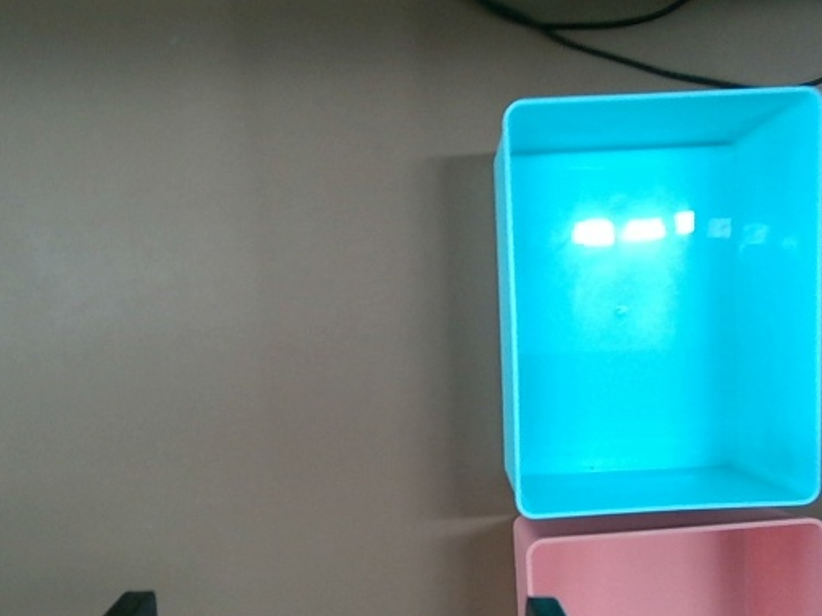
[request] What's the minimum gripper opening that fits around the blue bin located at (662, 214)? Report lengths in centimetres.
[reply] around 24.7 centimetres
